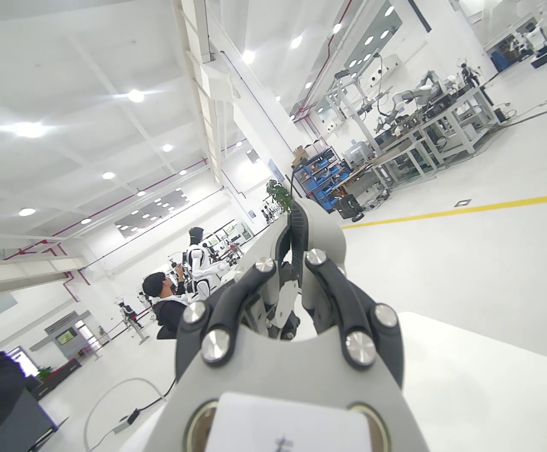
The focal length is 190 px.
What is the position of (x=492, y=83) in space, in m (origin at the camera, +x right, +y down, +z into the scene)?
(4.652, -2.946, 4.369)

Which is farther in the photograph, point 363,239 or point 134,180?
point 134,180

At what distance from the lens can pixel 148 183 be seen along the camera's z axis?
6.020 m

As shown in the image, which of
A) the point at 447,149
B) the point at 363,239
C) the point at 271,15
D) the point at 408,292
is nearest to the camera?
the point at 408,292

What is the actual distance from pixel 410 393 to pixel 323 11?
6.500m

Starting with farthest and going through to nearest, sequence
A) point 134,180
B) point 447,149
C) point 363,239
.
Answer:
point 134,180
point 447,149
point 363,239

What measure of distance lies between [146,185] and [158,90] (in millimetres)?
3185

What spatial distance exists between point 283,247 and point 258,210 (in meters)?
6.567

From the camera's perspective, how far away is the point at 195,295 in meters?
2.450

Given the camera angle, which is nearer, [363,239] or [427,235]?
[427,235]

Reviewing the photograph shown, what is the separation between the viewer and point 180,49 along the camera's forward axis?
3.657m

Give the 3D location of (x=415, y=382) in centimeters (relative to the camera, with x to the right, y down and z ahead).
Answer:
(23.9, 32.4, 36.3)

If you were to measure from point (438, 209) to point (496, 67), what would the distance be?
5045 mm

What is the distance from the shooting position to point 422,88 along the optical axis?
297.6 cm

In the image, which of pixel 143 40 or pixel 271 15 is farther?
pixel 271 15

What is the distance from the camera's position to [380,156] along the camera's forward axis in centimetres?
371.6

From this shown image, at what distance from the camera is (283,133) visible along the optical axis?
408.0 cm

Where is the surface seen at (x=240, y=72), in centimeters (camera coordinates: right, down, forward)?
(-102.4, -286.4, 393.7)

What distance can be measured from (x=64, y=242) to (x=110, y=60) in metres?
5.132

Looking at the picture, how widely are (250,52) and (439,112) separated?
3.958m

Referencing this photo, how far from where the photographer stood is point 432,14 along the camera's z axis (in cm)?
442.6

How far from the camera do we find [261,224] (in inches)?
259.14

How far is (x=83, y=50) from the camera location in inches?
113.93
